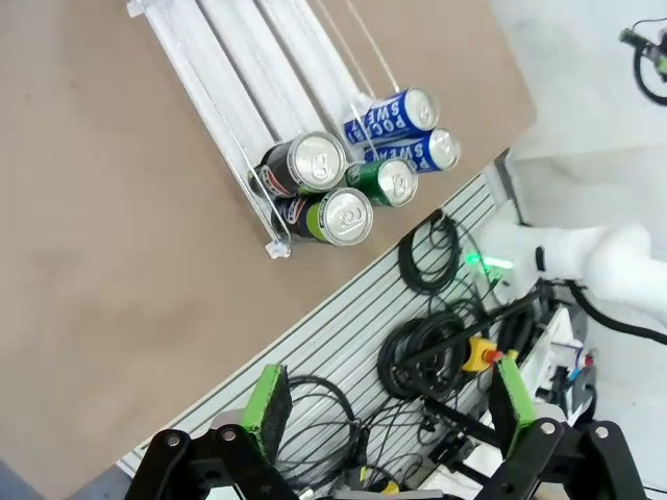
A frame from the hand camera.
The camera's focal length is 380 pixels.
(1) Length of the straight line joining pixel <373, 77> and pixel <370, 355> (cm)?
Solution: 51.5 cm
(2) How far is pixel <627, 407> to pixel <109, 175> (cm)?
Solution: 292.6 cm
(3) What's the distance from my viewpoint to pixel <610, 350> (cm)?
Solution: 192.1 cm
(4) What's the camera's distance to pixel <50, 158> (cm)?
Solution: 32.0 cm
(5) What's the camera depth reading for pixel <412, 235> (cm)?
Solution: 74.3 cm
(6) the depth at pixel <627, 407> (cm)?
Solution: 191.5 cm
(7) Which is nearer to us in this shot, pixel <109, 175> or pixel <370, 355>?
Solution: pixel <109, 175>
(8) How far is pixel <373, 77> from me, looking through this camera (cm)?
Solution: 51.1 cm
